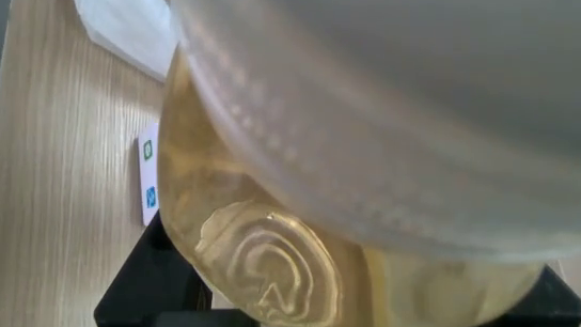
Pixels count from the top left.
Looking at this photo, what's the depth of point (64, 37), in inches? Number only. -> 13.0
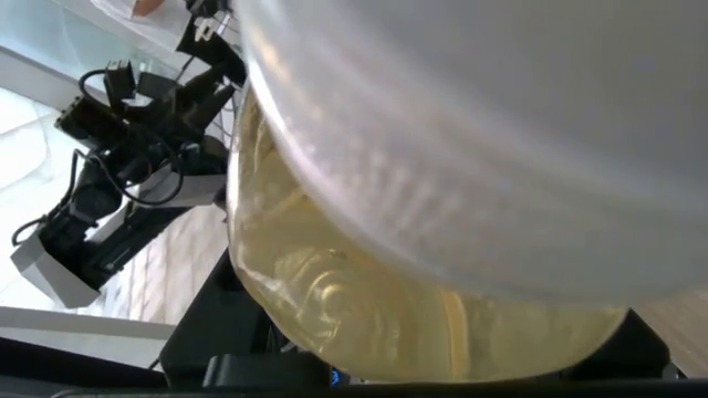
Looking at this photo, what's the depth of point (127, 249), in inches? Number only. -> 23.2
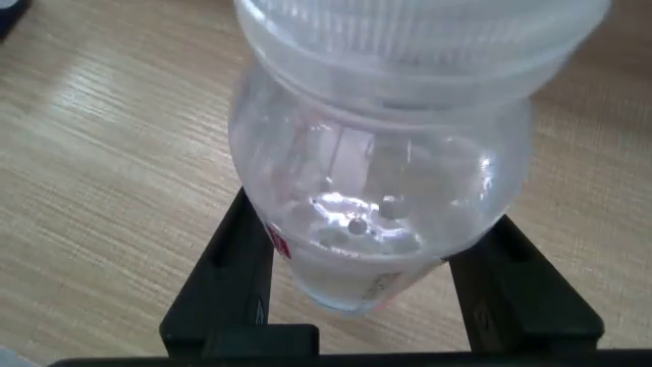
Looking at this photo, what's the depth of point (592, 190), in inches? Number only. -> 8.4
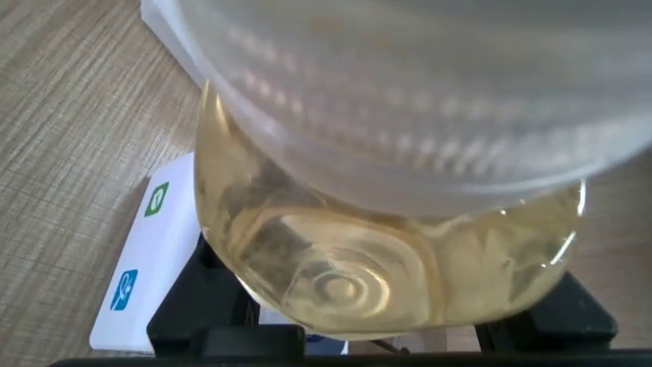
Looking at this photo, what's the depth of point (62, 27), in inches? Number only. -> 7.2
